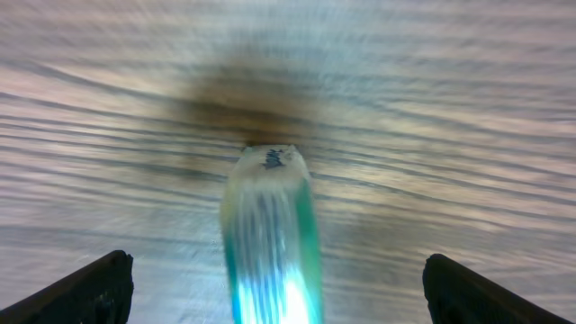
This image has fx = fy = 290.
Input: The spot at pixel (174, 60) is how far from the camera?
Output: About 11.9 centimetres.
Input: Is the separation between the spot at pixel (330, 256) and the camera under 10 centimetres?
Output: No.
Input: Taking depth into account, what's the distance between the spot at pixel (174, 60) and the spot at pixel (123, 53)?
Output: That's roughly 2.0 centimetres.
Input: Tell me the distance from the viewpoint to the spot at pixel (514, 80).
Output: Somewhere near 12.7 centimetres.
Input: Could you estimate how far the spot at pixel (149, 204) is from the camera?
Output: It's 13.2 centimetres away.
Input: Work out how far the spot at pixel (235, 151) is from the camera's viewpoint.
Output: Roughly 12.8 centimetres from the viewpoint.
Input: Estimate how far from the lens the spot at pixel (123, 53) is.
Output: Roughly 11.8 centimetres.
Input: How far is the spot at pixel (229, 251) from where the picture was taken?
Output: About 8.4 centimetres from the camera.
